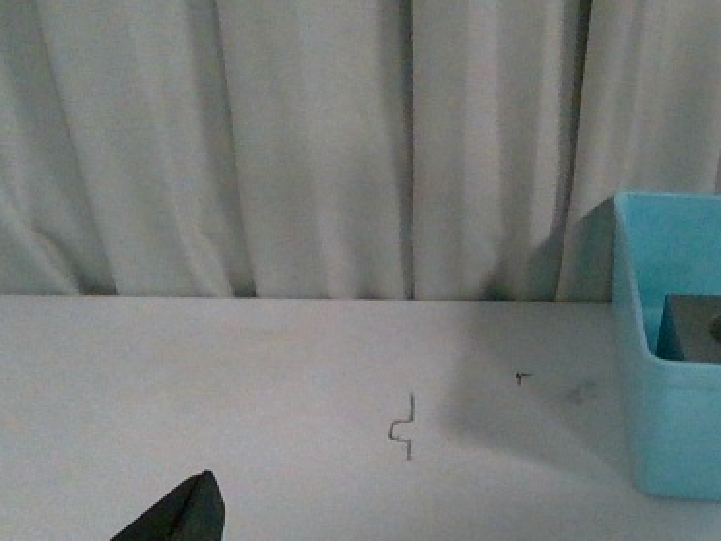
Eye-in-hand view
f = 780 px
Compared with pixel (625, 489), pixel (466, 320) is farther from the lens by 6.9 inches.
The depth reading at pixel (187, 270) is 26.1 inches.
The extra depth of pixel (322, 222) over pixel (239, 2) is 3.4 inches.
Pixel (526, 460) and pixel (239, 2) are 14.0 inches apart.
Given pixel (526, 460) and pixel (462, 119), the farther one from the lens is pixel (462, 119).
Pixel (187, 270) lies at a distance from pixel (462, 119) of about 10.4 inches.
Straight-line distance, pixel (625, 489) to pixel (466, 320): 8.3 inches.
